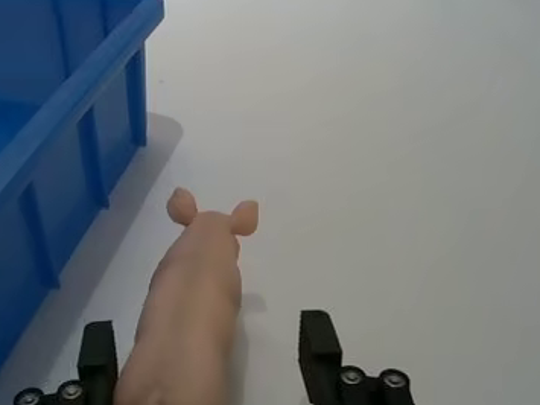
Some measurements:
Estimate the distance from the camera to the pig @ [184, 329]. 157 mm
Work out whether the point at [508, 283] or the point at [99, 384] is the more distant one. the point at [508, 283]
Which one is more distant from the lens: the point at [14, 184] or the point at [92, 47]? the point at [92, 47]
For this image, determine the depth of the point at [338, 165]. 293 mm
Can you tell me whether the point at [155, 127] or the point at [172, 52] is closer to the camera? the point at [155, 127]
